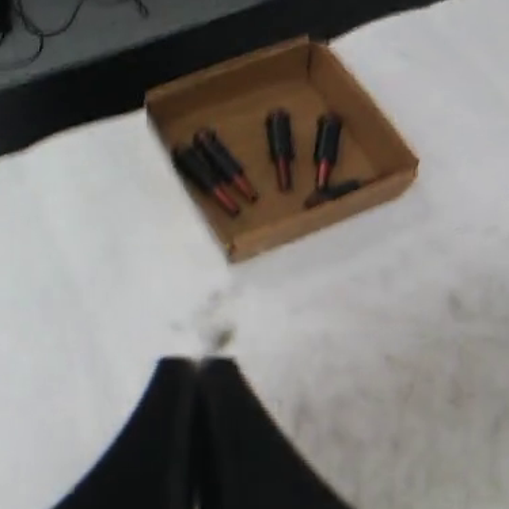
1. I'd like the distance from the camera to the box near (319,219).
around 50.7 cm
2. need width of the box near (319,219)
around 16.9 cm
